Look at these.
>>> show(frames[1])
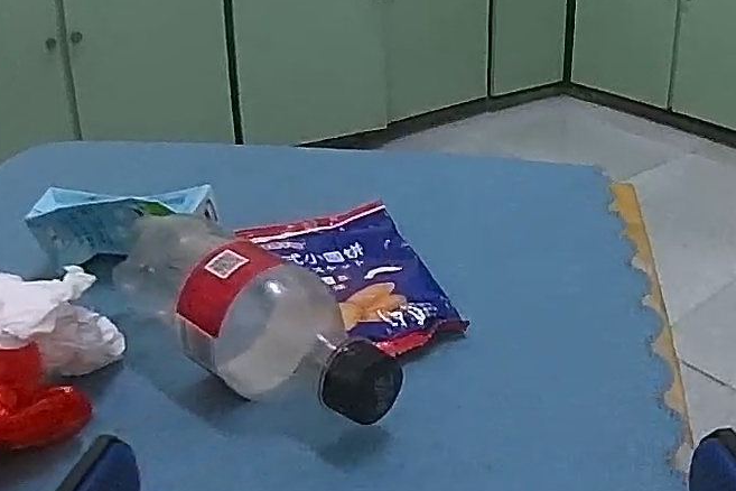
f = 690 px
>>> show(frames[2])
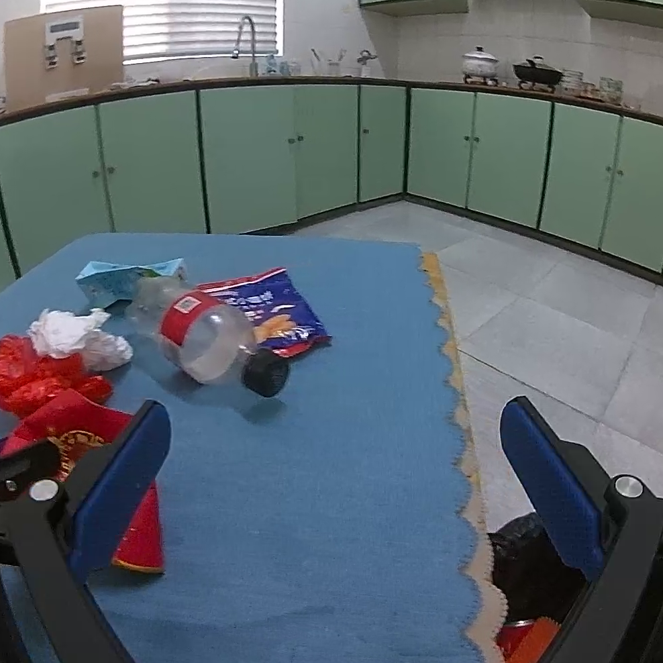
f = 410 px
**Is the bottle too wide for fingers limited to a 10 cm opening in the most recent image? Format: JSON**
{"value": false}

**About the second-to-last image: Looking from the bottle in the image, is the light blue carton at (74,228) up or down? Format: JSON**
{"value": "up"}

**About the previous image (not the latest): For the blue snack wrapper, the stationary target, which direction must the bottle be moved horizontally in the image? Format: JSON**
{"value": "right"}

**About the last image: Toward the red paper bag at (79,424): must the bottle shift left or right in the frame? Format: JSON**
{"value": "left"}

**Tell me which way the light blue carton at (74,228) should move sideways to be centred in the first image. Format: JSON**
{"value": "right"}

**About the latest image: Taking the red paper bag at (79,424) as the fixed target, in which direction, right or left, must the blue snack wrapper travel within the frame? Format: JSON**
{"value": "left"}

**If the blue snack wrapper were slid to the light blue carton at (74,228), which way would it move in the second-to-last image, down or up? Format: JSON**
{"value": "up"}

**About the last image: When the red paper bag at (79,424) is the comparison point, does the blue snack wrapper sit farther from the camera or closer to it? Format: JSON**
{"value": "farther"}

